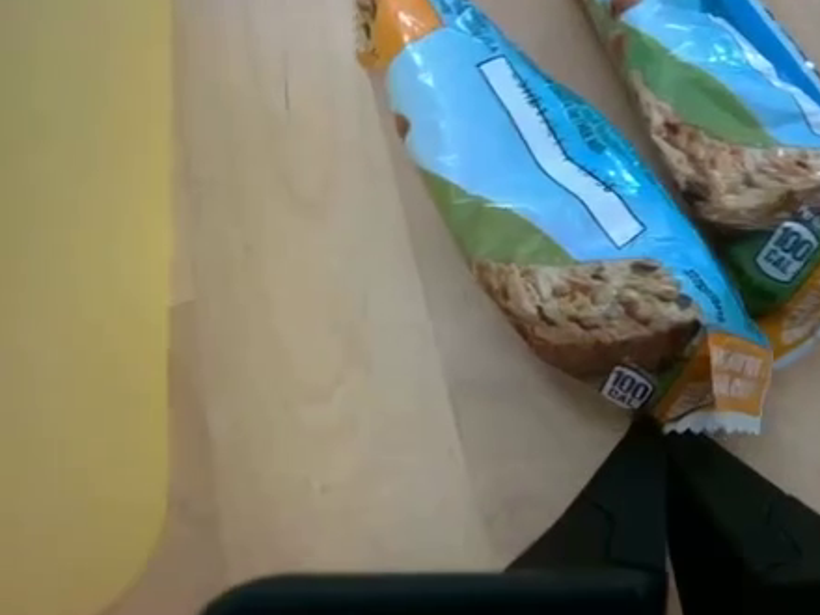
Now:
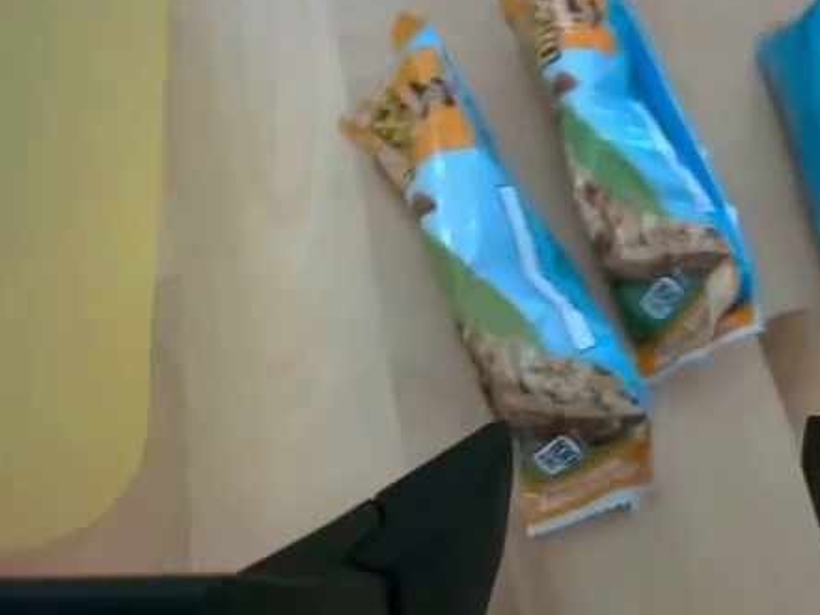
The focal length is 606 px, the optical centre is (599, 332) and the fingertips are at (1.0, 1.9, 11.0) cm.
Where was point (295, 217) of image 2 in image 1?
[322, 210]
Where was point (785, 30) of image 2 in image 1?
out of view
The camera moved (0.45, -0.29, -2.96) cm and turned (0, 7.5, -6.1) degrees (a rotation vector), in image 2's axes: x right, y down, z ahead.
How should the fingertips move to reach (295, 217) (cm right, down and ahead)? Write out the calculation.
In image 1: (322, 210)
Lens distortion: small
Without the rotation = (322, 210) rotated by (0, -7.5, 6.1) degrees = (236, 166)
Parallax in x = 236 - 295 = -59 px
Pixels from centre = 236 - 599 = -363 px
Depth = (focal length * move right - pixels from centre * move ahead) / parallax = (606 * 0.45 - (-363) * (-2.96)) / (-59) = (272.7 - 1074.48) / (-59) = -801.78 / (-59) = 13.6 cm
Right of the camera = (x - centre x) * depth / focal length = (295 - 599) * 13.6 / 606 = -6.8 cm
Down from the camera = (y - centre y) * depth / focal length = (217 - 332) * 13.6 / 606 = -2.6 cm
From the fingertips = (right, down, depth) - fingertips = (-6.8, -2.6, 13.6) - (1.0, 1.9, 11.0) = (-7.8, -4.5, 2.6) cm
Between the fingers? no
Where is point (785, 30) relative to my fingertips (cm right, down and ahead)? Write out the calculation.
In image 1: out of view, so can't triangulate
Estimated depth ≈ 16.5 cm
Right of the camera = (x - centre x) * depth / focal length = (785 - 599) * 16.5 / 606 = 5.1 cm
Down from the camera = (y - centre y) * depth / focal length = (30 - 332) * 16.5 / 606 = -8.2 cm
From the fingertips = (right, down, depth) - fingertips = (5.1, -8.2, 16.5) - (1.0, 1.9, 11.0) = (4.1, -10.1, 5.5) cm
Between the fingers? no
